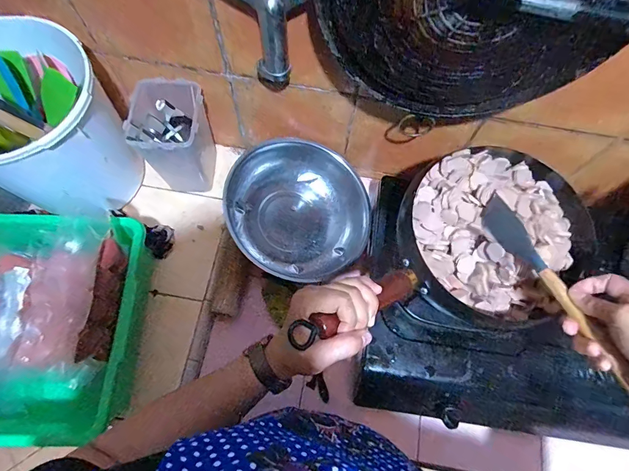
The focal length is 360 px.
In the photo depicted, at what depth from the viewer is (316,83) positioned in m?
0.546

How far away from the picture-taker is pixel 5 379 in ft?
1.690

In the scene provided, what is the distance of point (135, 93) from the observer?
56.8 cm

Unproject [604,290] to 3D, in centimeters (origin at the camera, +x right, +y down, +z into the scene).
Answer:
(31.1, 5.9, 38.4)

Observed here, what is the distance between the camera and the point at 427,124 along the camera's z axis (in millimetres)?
529

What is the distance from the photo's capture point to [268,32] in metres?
0.444

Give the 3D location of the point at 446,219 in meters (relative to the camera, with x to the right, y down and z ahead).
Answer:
(0.184, -0.022, 0.497)

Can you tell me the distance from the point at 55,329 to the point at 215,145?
439mm

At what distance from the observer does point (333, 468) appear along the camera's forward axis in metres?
0.238

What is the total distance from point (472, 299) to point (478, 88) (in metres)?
0.282

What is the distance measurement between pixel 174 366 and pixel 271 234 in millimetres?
284

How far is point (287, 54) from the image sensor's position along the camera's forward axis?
0.481 m

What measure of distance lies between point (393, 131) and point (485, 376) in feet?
1.361

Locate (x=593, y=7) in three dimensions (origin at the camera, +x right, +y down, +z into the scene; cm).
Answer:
(25.9, -21.2, 33.2)

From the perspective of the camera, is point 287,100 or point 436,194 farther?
point 287,100

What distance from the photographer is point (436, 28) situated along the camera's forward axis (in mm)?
377

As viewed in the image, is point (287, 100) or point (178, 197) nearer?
point (287, 100)

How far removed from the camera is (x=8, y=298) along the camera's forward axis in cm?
54.7

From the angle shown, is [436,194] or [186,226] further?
[186,226]

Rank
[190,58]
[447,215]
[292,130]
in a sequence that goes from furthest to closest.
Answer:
1. [292,130]
2. [190,58]
3. [447,215]

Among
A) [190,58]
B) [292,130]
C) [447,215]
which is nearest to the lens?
[447,215]

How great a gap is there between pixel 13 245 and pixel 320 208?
1.902ft

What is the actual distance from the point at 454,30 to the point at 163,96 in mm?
446
